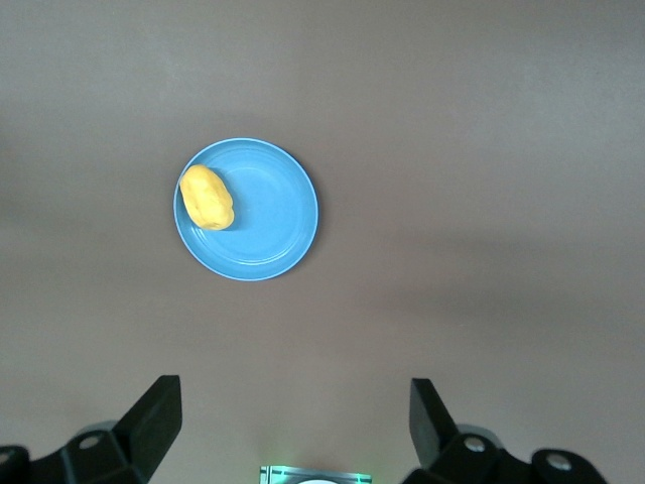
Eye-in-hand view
estimated 3D distance, the potato at (207, 196) to the plate at (267, 218): 92 millimeters
width of the potato at (207, 196) in scene: 59 millimeters
the potato at (207, 196) measured length: 90 millimeters
